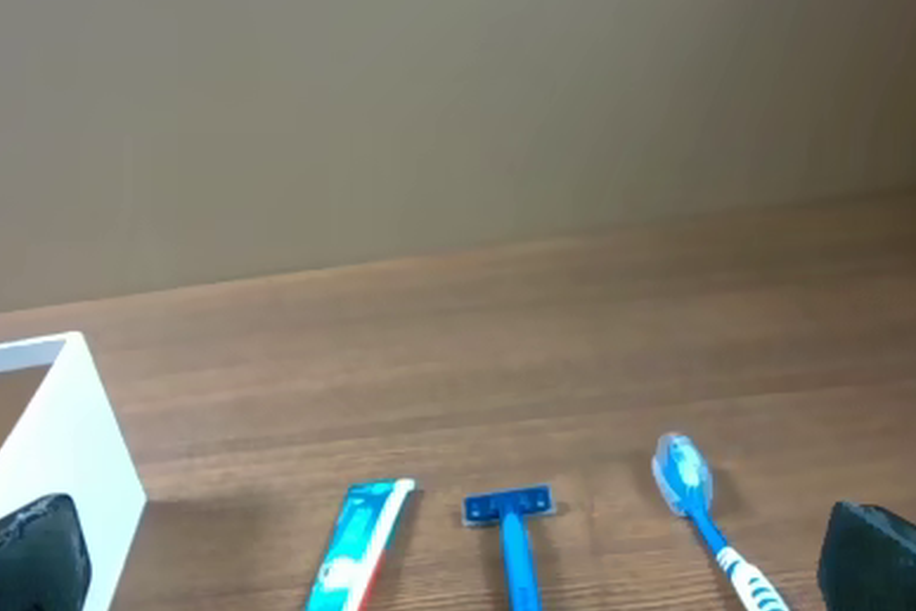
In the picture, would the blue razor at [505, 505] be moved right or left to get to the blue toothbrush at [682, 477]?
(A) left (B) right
B
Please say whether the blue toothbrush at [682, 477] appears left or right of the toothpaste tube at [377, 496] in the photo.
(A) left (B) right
B
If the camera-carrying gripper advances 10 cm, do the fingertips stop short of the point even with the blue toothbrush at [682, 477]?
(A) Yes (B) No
A
